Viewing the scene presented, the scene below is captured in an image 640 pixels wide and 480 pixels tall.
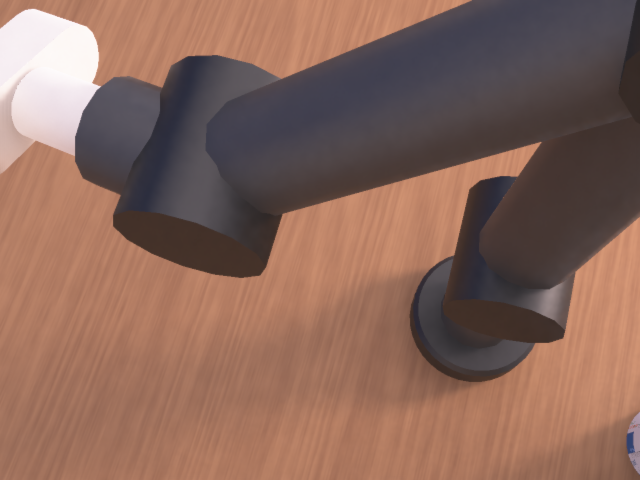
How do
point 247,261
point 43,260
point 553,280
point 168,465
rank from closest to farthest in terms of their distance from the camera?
1. point 247,261
2. point 553,280
3. point 168,465
4. point 43,260

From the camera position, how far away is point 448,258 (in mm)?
733

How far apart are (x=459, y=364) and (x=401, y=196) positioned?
0.178 m

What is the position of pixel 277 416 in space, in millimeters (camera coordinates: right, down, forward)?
(-37, 154, 716)

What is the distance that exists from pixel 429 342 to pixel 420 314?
0.026 meters

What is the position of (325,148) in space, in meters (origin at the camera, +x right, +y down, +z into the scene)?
(0.002, -0.041, 0.369)

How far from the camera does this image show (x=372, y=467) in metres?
0.702

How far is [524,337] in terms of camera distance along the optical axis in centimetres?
58.9

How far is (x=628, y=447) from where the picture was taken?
70.2 centimetres

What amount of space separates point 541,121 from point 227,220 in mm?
160

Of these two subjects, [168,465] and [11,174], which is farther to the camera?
[11,174]

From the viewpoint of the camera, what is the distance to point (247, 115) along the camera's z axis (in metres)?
0.396

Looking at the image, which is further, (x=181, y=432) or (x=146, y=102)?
(x=181, y=432)

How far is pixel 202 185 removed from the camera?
404mm

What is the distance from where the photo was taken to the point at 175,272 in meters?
0.760

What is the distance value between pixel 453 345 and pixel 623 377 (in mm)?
161

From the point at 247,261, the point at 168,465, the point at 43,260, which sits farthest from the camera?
the point at 43,260

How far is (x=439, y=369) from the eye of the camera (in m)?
0.722

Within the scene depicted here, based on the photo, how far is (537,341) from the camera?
0.590 m

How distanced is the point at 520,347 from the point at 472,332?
0.217 feet

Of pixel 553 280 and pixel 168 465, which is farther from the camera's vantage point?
pixel 168 465

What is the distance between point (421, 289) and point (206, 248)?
0.328m

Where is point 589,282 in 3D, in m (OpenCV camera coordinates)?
(0.250, 0.039, 0.761)
